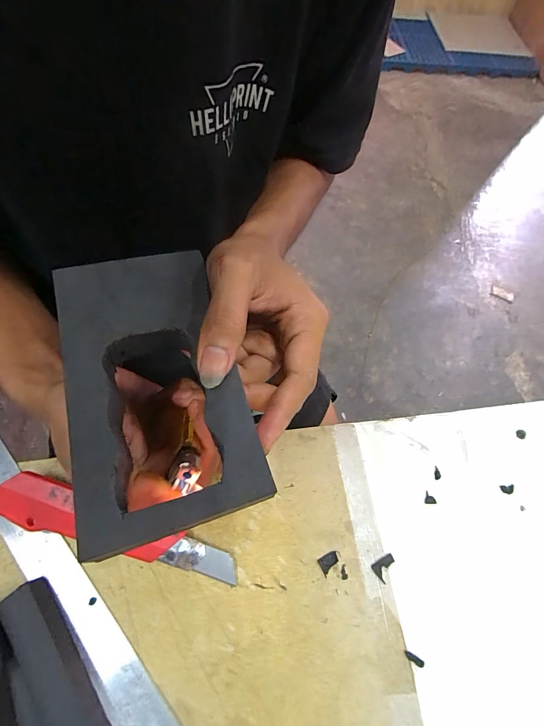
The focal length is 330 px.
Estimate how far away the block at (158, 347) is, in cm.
16.3
